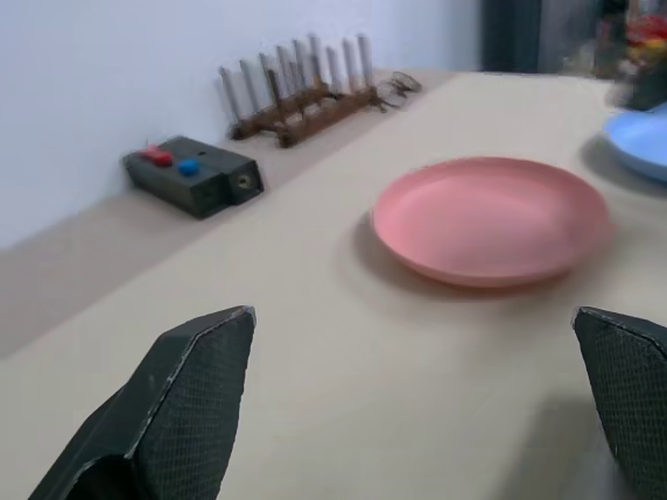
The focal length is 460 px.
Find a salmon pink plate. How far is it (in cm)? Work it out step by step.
Location: (477, 222)
Opposite edges: (372, 222), (610, 222)
Span in the image = 610 − 372 = 238 px
Real span ≈ 18.8 cm
Distance from the camera = focal length × real span ÷ span in the image = 460 × 18.8 ÷ 238 = 36.3 cm
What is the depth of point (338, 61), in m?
0.84
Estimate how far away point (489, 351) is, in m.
0.28
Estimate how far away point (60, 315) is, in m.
0.39
